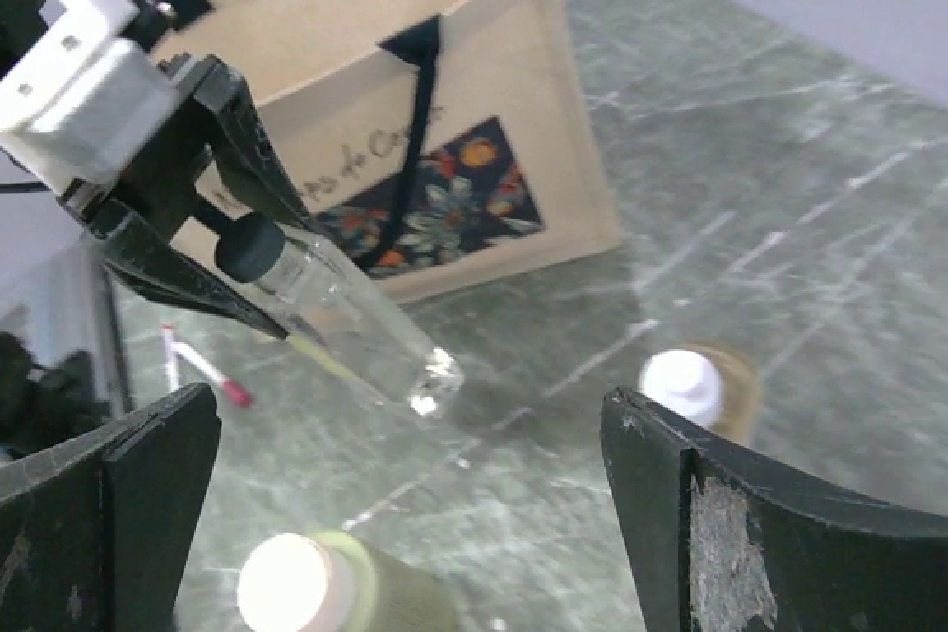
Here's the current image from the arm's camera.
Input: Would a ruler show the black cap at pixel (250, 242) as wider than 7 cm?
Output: No.
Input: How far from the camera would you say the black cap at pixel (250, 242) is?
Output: It's 31.2 cm away.
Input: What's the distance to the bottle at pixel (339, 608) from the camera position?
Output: The depth is 31.0 cm.
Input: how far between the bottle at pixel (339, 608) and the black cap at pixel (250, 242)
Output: I'd say 18.1 cm.
